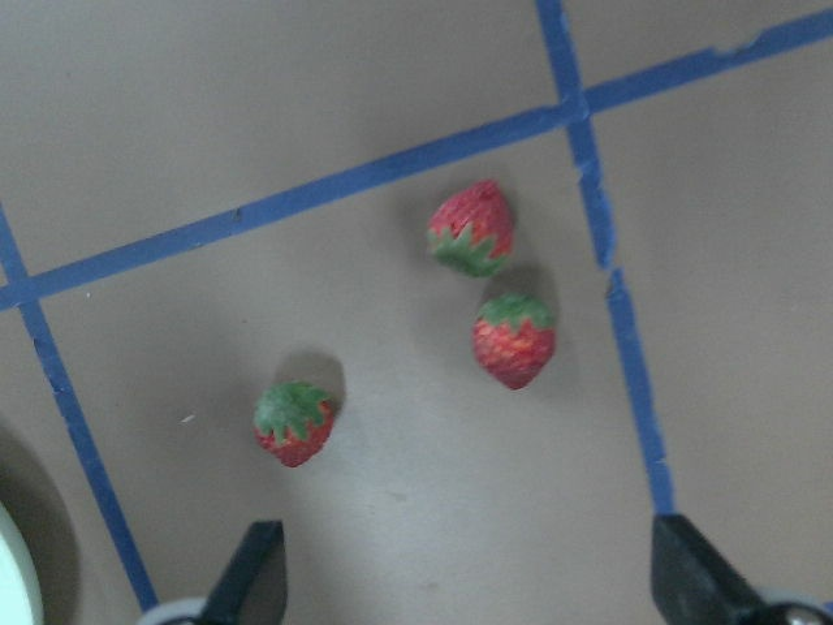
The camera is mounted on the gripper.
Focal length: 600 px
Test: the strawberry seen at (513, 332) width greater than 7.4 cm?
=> nope
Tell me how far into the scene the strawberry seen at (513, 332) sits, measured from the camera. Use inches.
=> I'd say 8.5 in.
